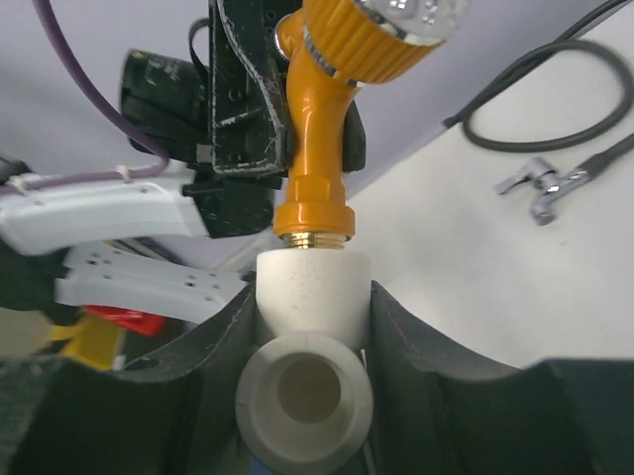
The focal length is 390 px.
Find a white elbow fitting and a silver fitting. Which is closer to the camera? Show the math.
White elbow fitting: pixel (304, 401), depth ≈ 10.4 cm
Silver fitting: pixel (538, 172), depth ≈ 46.3 cm
Comparison: 10.4 < 46.3
Answer: white elbow fitting
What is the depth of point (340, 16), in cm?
9.5
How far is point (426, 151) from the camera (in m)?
0.646
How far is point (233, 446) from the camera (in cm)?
8.2
